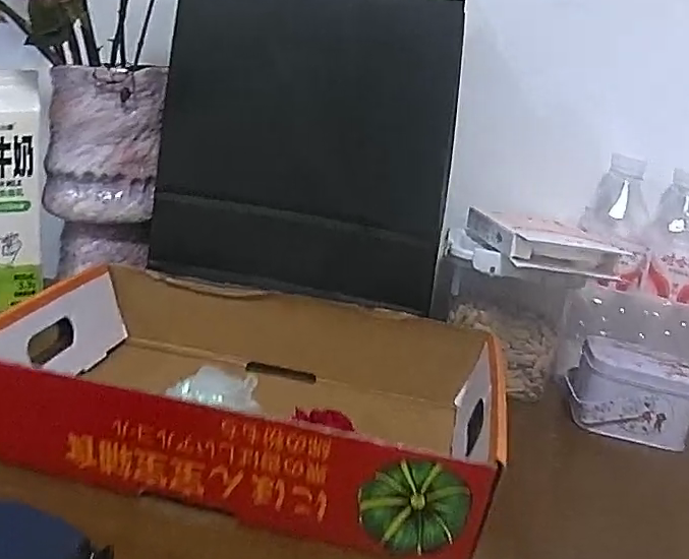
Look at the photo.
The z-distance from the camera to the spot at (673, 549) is 43.9 cm.
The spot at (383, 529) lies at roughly 38.3 cm from the camera.
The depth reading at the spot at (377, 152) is 61.5 cm.
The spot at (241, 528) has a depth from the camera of 39.7 cm.
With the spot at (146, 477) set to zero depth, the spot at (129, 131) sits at 24.9 cm.
